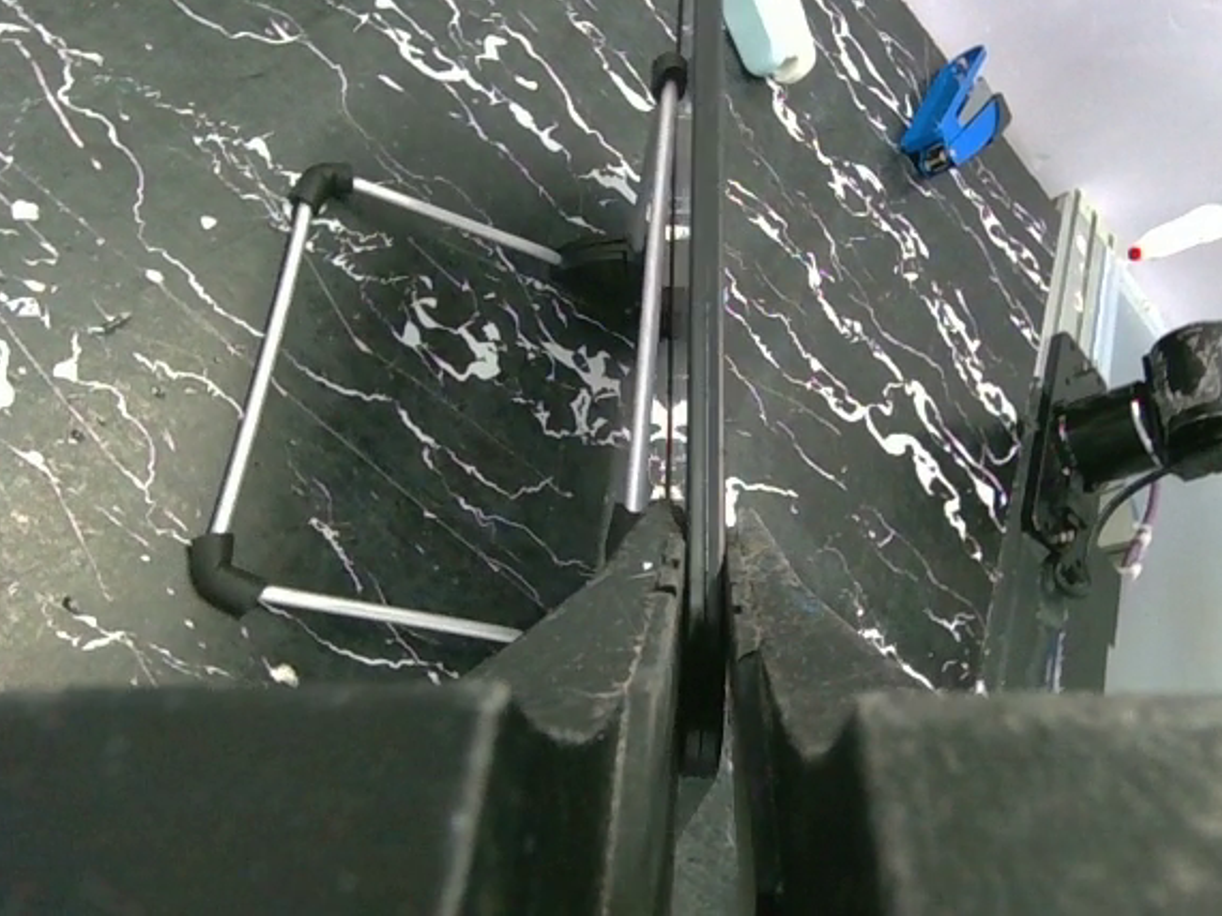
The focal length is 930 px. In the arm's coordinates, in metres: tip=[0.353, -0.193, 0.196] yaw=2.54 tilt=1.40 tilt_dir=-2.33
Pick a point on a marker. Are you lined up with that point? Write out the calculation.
Marker: at (1210, 221)
Spot straight below the gripper: (286, 673)
Offset right in the image ≈ 0.149 m
Offset up in the image ≈ 0.113 m
Image right, in the arm's axes = (cos(yaw), sin(yaw)) = (cos(2.54), sin(2.54)) = (-0.824, 0.566)
Image up, in the arm's axes = (-sin(yaw), cos(yaw)) = (-0.566, -0.824)
Move = offset right × image right + offset up × image up = 0.149 × (-0.824, 0.566) + 0.113 × (-0.566, -0.824) = (-0.187, -0.009) m
New position = tip + move = (0.353, -0.193) + (-0.187, -0.009) = (0.166, -0.202) m
Length of the move = √((-0.187)² + (-0.009)²) = 0.187 m
Lined up (within 0.02 m)? 0.187 ≥ 0.02, so no
